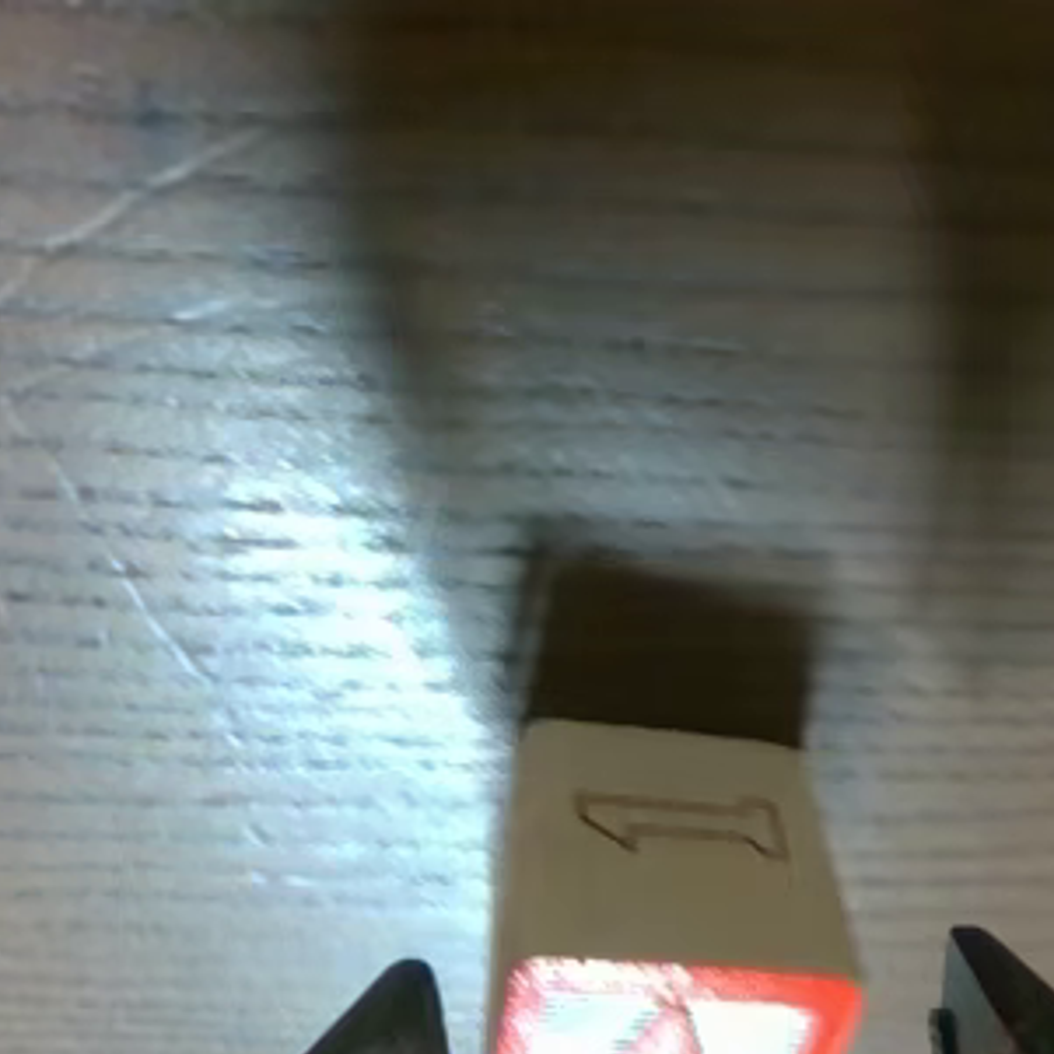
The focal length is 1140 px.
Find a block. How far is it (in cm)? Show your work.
Location: (677, 964)
Edge pixels: (499, 943), (856, 968)
Span in pixels = √((856 - 499)² + (968 - 943)²) = 358 px
Real span ≈ 2.9 cm
Depth = focal length × real span / span in pixels = 1140 × 2.9 / 358 = 9.2 cm
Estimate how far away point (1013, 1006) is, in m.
0.08
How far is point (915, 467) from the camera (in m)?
0.10
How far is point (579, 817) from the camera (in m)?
0.10
